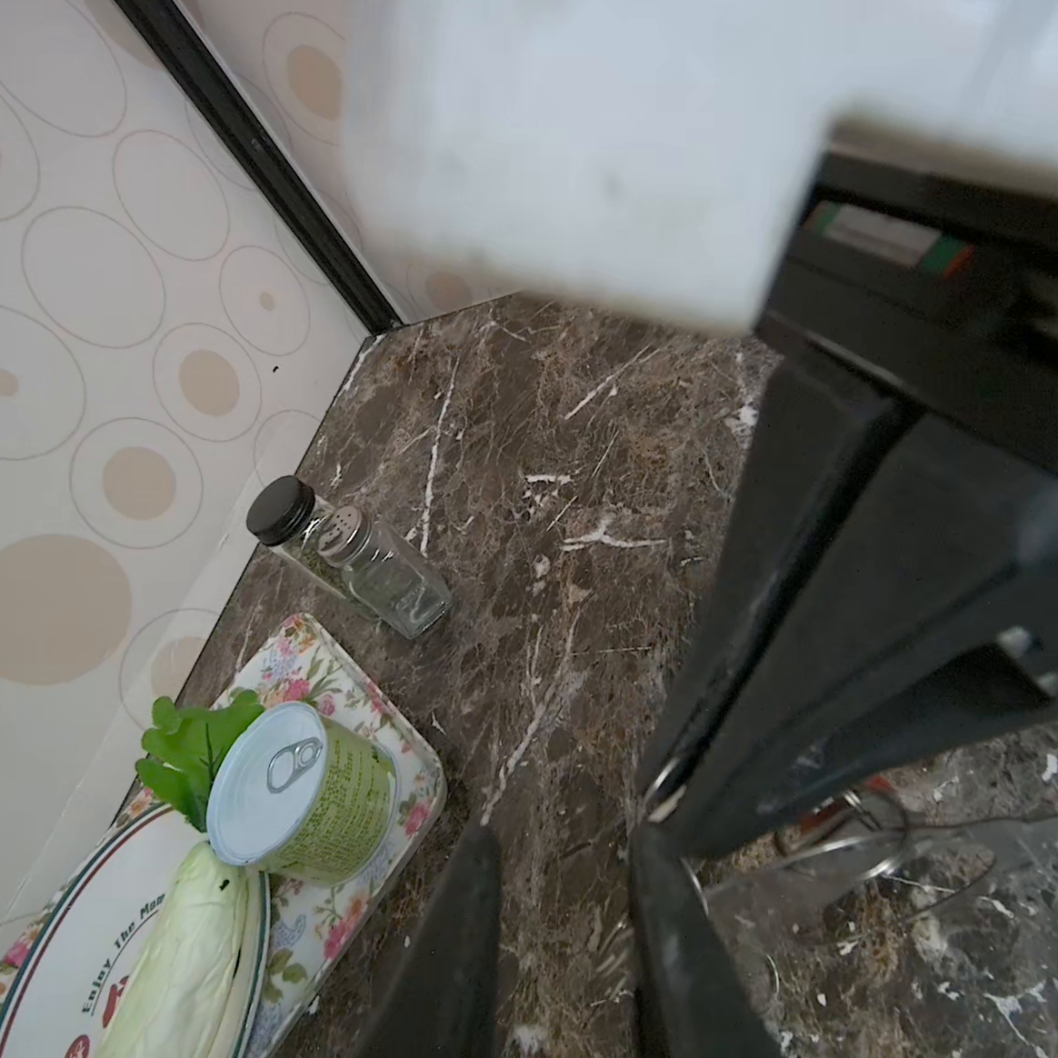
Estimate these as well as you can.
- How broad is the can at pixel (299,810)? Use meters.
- That'd be about 0.09 meters.
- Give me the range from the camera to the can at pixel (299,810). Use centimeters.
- 29 centimeters.
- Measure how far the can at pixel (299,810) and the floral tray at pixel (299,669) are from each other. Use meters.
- They're about 0.16 meters apart.
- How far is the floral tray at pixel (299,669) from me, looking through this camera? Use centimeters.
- About 44 centimeters from the camera.
